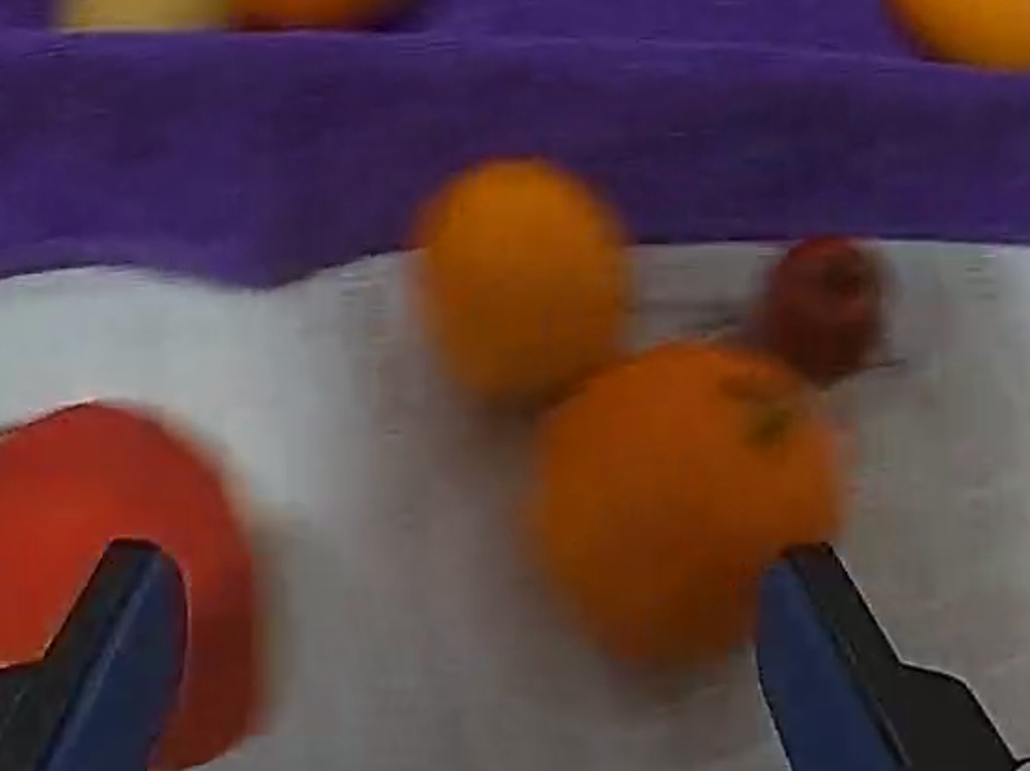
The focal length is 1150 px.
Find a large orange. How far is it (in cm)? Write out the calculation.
Position in the image: (526, 284)
Edges: (520, 161), (520, 405)
Size in the image = 405 - 161 = 244 px
True size ≈ 3.5 cm
Distance from the camera = focal length * true size / size in the image = 1150 * 3.5 / 244 = 16.5 cm
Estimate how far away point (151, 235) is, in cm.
16.5
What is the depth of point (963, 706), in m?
0.083
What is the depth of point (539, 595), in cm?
15.6
